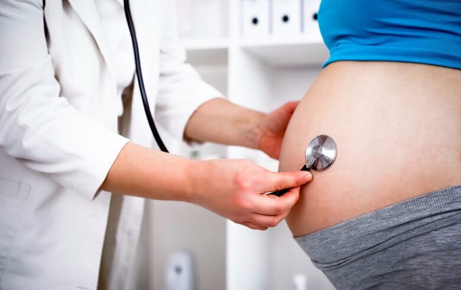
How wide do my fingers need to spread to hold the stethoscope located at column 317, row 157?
37 mm
